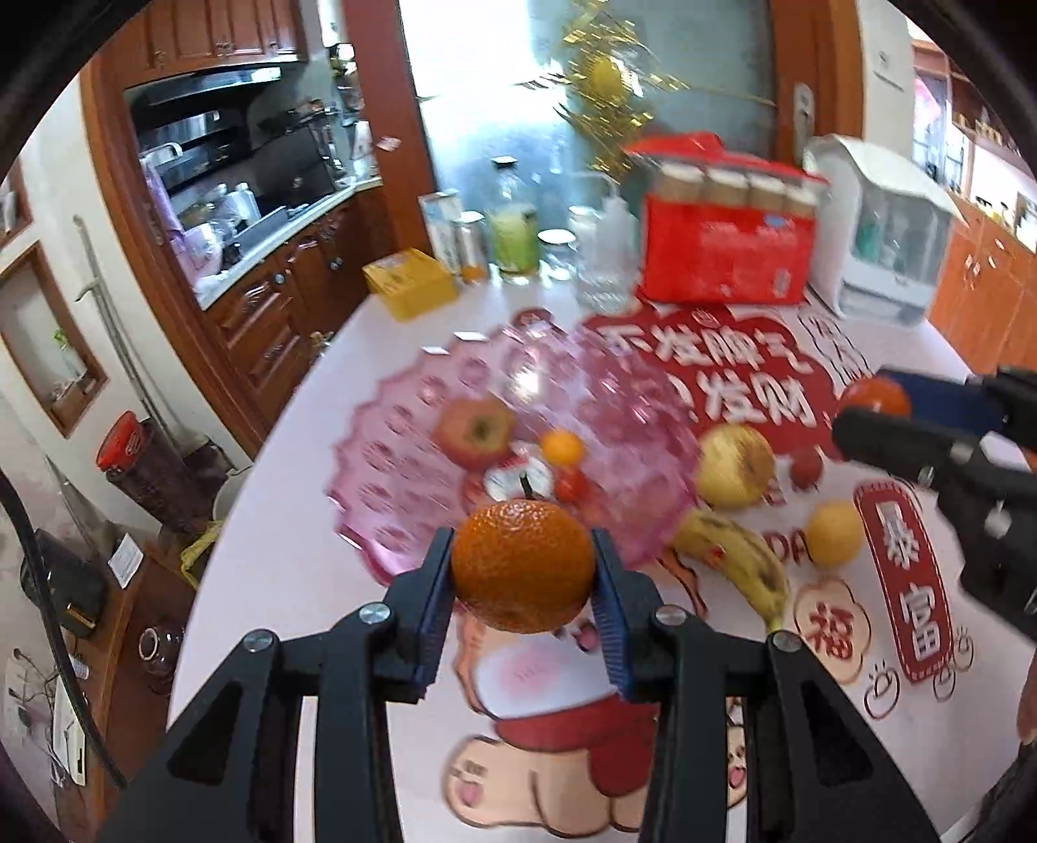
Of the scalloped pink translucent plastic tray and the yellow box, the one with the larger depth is the yellow box.
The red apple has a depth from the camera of 12.2 inches.
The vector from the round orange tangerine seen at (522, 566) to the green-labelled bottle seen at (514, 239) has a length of 21.2 inches.
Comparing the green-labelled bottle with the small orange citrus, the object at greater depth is the green-labelled bottle.
